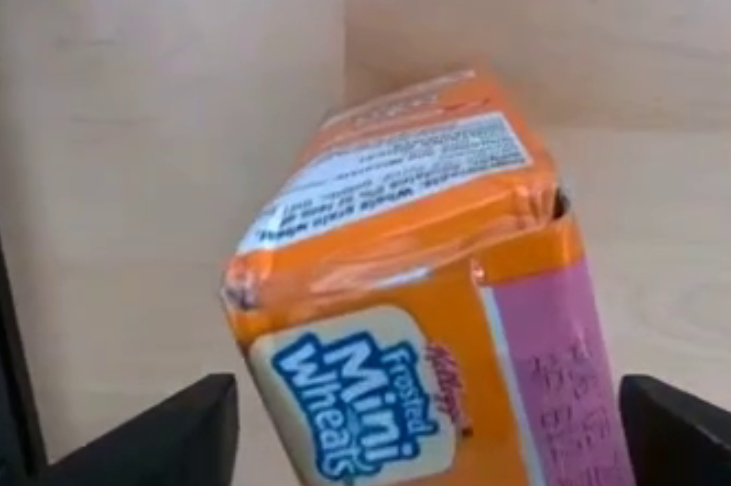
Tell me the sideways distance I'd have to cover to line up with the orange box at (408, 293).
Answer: 0.6 centimetres left or so.
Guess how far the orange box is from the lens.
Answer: That's 7.9 centimetres.
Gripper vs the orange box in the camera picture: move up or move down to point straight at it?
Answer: Up in the wrist-cam view.
